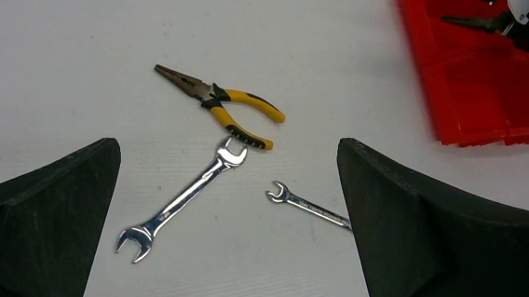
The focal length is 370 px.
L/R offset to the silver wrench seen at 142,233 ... left by 0.091 m
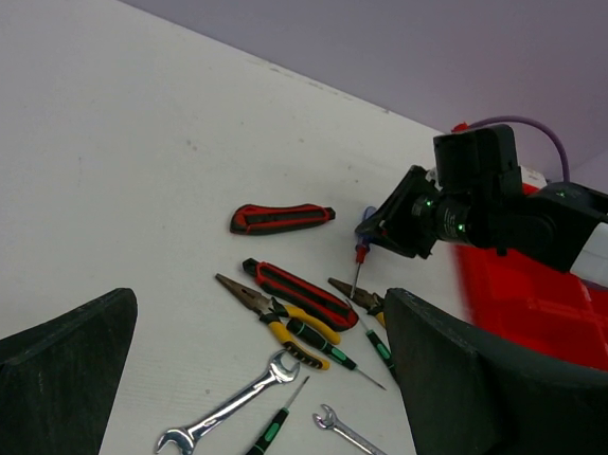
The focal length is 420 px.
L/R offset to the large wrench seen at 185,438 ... left by 0.076 m
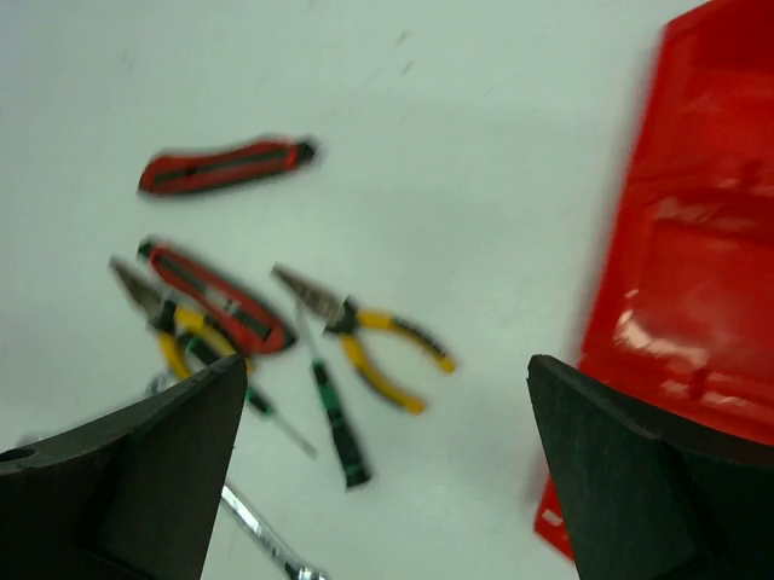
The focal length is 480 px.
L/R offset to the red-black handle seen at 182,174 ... left by 0.172 m
